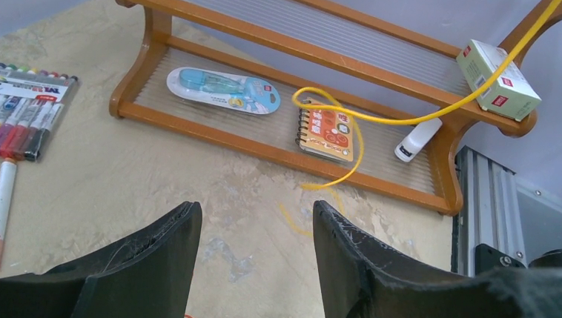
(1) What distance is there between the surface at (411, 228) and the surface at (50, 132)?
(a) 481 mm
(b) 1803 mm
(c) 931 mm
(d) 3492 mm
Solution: a
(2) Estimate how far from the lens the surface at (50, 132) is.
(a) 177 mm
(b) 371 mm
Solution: b
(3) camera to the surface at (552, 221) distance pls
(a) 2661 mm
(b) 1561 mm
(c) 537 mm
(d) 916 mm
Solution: c
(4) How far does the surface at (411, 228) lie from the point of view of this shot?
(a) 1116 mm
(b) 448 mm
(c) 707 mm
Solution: b
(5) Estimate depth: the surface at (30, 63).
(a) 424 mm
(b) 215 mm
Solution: a
